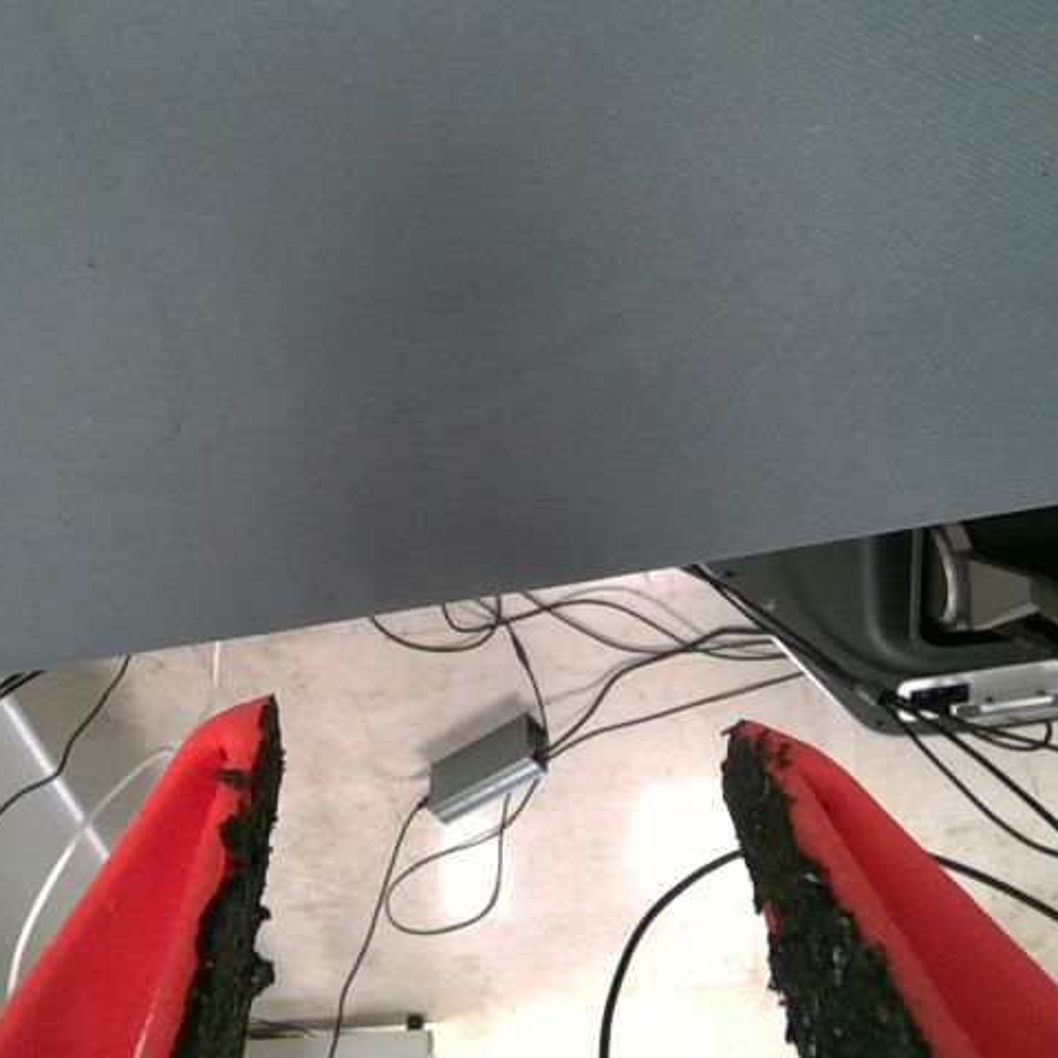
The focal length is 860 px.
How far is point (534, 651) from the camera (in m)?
1.47
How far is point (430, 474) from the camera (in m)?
0.21
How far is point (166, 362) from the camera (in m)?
0.20
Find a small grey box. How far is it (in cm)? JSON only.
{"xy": [505, 759], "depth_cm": 147.3}
